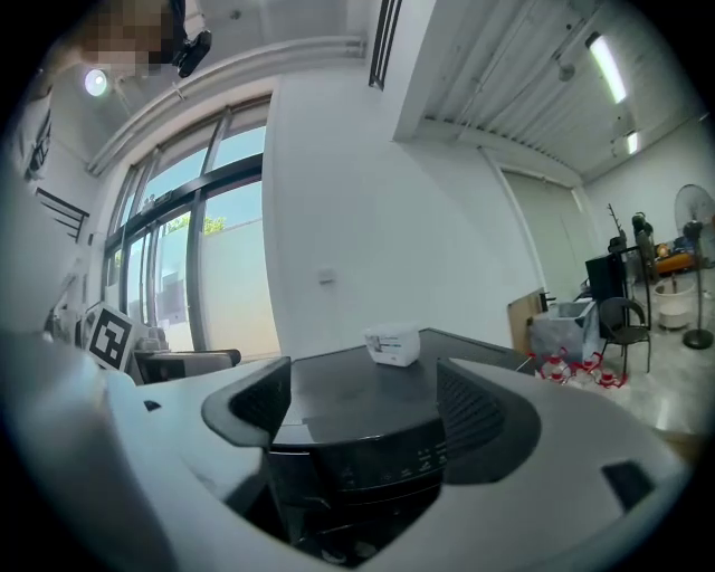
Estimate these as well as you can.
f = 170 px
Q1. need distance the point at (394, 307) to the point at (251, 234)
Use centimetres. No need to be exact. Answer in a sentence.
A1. The Euclidean distance from the point at (394, 307) to the point at (251, 234) measures 146 centimetres.

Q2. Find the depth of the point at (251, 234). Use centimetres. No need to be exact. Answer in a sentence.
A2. From where the picture was taken, the point at (251, 234) is about 143 centimetres away.

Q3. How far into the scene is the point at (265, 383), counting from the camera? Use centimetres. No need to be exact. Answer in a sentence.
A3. The point at (265, 383) appears at a camera distance of 8 centimetres.

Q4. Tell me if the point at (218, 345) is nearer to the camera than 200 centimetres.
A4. Yep

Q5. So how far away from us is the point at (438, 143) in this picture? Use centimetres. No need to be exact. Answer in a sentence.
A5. From the viewpoint of this photo, the point at (438, 143) is 135 centimetres away.

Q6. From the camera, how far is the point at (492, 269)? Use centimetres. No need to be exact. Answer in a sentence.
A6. The point at (492, 269) lies at roughly 118 centimetres from the camera.

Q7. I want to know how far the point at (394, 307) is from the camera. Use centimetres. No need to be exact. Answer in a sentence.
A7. Judging by eye, the point at (394, 307) is 106 centimetres from the camera.

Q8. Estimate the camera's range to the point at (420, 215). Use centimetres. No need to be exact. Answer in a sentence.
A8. The distance between the lens and the point at (420, 215) is 118 centimetres.

